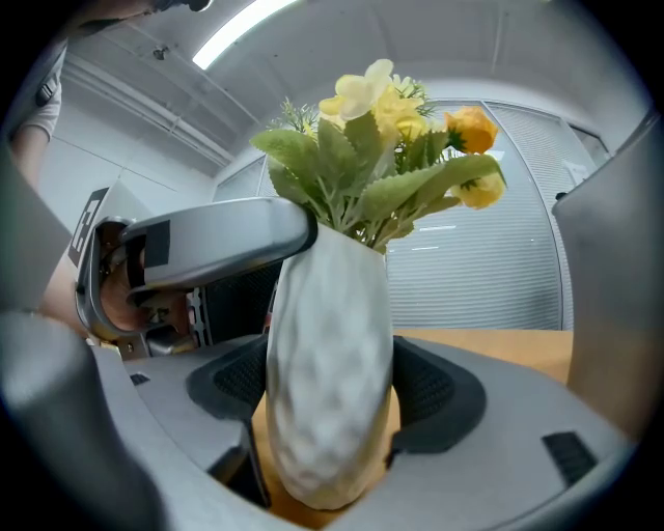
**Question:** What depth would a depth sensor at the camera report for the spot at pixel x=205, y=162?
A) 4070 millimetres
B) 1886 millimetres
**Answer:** B

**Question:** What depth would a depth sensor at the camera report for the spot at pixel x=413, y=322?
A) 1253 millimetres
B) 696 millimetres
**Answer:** B

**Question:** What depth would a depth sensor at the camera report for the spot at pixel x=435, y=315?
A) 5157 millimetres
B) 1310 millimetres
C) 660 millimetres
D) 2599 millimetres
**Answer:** C

